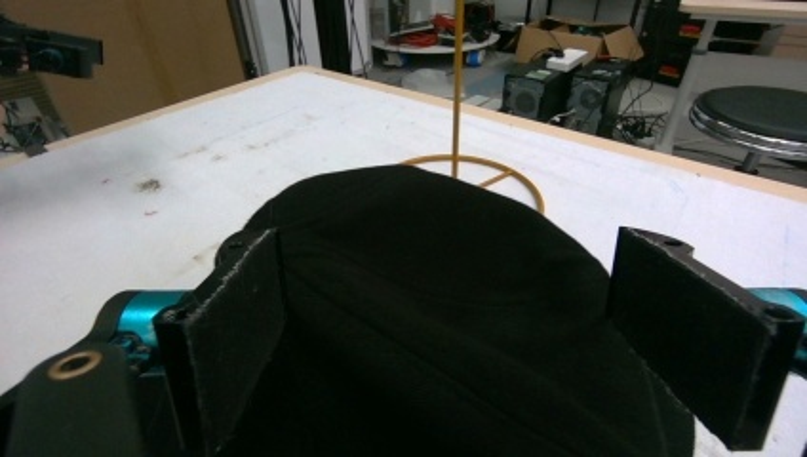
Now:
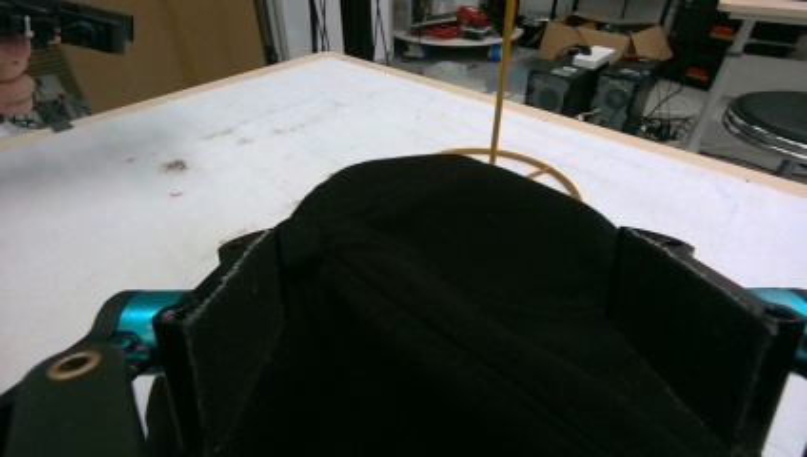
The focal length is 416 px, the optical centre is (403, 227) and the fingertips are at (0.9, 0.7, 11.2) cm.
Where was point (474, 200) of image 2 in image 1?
[418, 207]
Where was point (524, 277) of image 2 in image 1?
[468, 275]
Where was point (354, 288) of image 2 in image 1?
[297, 293]
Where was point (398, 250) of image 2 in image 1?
[342, 256]
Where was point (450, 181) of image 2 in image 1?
[393, 190]
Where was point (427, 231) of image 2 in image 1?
[372, 237]
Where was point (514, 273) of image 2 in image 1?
[459, 272]
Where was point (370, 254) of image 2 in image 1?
[313, 261]
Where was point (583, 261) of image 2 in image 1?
[524, 258]
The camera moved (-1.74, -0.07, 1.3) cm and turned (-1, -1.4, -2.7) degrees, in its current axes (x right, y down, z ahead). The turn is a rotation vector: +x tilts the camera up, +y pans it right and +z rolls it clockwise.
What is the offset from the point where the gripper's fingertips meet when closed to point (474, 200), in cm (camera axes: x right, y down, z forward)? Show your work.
In image 1: (418, 207)
Lens distortion: small
With the camera's turn undone = (418, 207) rotated by (1, 1.4, 2.7) degrees = (429, 201)
Disparity in x = 429 − 474 = -45 px
Pixels from centre = 429 − 403 = 26 px
Depth = (focal length × move right − pixels from centre × move ahead) ÷ disparity = (416 × (-1.74) − 26 × 1.3) ÷ (-45) = (-723.84 − 33.8) ÷ (-45) = -757.64 ÷ (-45) = 16.8 cm
Right of the camera = (x − centre x) × depth ÷ focal length = (474 − 403) × 16.8 ÷ 416 = 2.9 cm
Down from the camera = (y − centre y) × depth ÷ focal length = (200 − 227) × 16.8 ÷ 416 = -1.1 cm
Offset = (right, down, depth) − fingertips = (2.9, -1.1, 16.8) − (0.9, 0.7, 11.2) = (2.0, -1.8, 5.6) cm
Is that point where the fingertips would close? no
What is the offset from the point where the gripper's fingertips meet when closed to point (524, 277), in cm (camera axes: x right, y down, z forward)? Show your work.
In image 1: (468, 275)
Lens distortion: small
With the camera's turn undone = (468, 275) rotated by (1, 1.4, 2.7) degrees = (476, 271)
Disparity in x = 476 − 524 = -48 px
Pixels from centre = 476 − 403 = 73 px
Depth = (focal length × move right − pixels from centre × move ahead) ÷ disparity = (416 × (-1.74) − 73 × 1.3) ÷ (-48) = (-723.84 − 94.9) ÷ (-48) = -818.74 ÷ (-48) = 17.1 cm
Right of the camera = (x − centre x) × depth ÷ focal length = (524 − 403) × 17.1 ÷ 416 = 5.0 cm
Down from the camera = (y − centre y) × depth ÷ focal length = (277 − 227) × 17.1 ÷ 416 = 2.1 cm
Offset = (right, down, depth) − fingertips = (5.0, 2.1, 17.1) − (0.9, 0.7, 11.2) = (4.1, 1.4, 5.9) cm
Is that point where the fingertips would close? no
